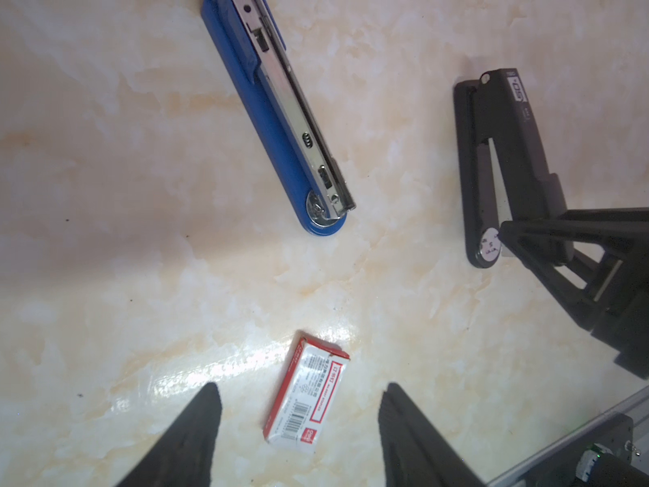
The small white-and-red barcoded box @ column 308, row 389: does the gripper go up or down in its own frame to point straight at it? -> down
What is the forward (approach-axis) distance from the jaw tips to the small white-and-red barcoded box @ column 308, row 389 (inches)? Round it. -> 3 in
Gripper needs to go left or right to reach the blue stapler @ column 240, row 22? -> left
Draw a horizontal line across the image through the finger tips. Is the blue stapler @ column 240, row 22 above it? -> yes
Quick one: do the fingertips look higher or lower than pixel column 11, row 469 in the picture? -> higher
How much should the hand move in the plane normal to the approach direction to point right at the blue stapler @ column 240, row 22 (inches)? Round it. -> left by 1 in and up by 5 in
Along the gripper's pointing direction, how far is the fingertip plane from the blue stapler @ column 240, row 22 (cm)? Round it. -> 12 cm
